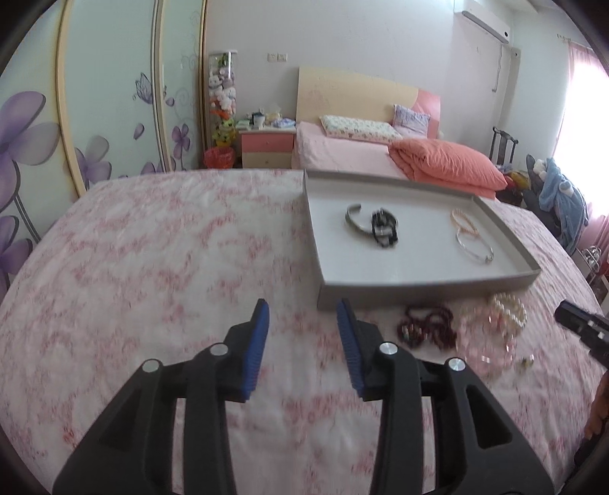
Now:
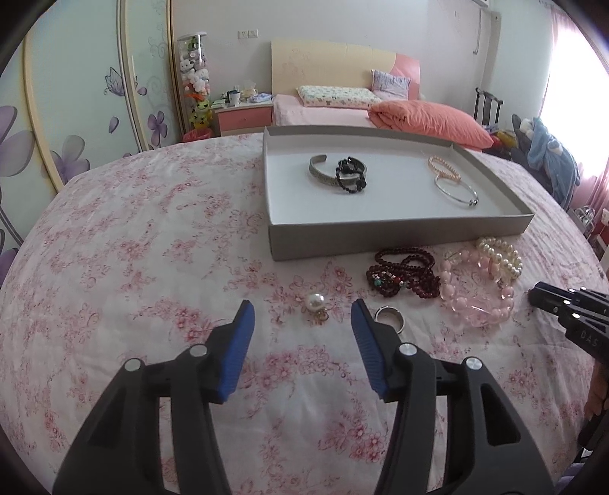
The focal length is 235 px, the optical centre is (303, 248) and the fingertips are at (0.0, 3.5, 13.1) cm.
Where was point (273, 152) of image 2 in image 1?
[311, 196]
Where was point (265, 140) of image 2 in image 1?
[306, 185]
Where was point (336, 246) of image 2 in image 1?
[372, 301]
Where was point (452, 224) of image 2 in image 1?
[472, 285]
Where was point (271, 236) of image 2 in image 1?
[321, 292]
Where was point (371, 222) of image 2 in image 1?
[408, 285]
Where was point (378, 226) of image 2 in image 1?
[413, 288]
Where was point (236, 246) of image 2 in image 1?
[281, 293]
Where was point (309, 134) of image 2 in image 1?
[344, 181]
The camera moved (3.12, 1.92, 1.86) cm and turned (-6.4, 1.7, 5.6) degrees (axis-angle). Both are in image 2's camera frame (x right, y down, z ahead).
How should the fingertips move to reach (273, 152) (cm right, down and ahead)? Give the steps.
In image 1: (311, 196)
Lens distortion: small
With the camera's turn undone = (311, 196) rotated by (6.4, -1.7, -5.6) degrees = (298, 167)
Shift in x = 298 - 273 = 25 px
Pixels from centre = 298 - 303 = -5 px
Depth = (focal length * move right - pixels from centre * move ahead) / shift = (235 * 3.12 - (-5) * 1.86) / 25 = (733.2 - (-9.3)) / 25 = 742.5 / 25 = 29.7 cm
Right of the camera ≈ -4.1 cm
Down from the camera ≈ -12.9 cm
From the fingertips = (right, down, depth) - fingertips = (-4.1, -12.9, 29.7) - (0.0, 3.5, 13.1) = (-4.1, -16.4, 16.6) cm
Is that point where the fingertips would close? no
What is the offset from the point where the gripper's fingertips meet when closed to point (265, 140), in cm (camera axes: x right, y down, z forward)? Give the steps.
In image 1: (306, 185)
Lens distortion: too large to triangulate
Depth by eye ≈ 26.6 cm
Right of the camera ≈ -4.7 cm
Down from the camera ≈ -13.4 cm
From the fingertips = (right, down, depth) - fingertips = (-4.7, -13.4, 26.6) - (0.0, 3.5, 13.1) = (-4.7, -16.9, 13.5) cm
Is that point where the fingertips would close? no
